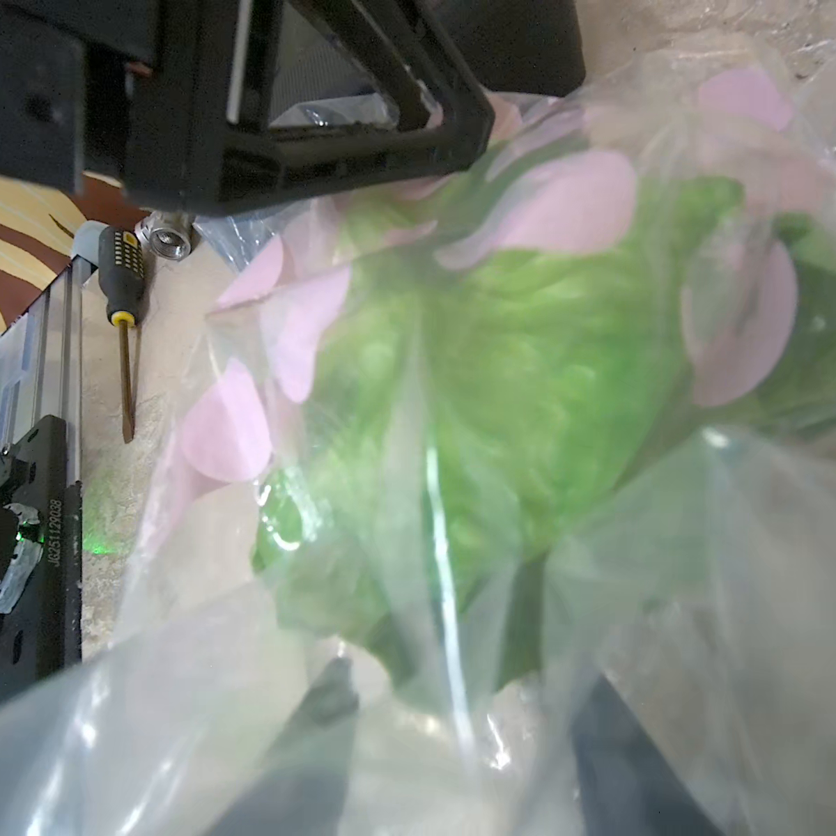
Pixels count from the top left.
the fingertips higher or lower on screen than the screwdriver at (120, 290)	Lower.
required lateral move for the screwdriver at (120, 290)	Left.
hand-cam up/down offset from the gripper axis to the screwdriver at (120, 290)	1.4 cm up.
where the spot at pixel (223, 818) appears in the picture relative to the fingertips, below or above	Below.
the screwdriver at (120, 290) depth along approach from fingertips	27.2 cm.
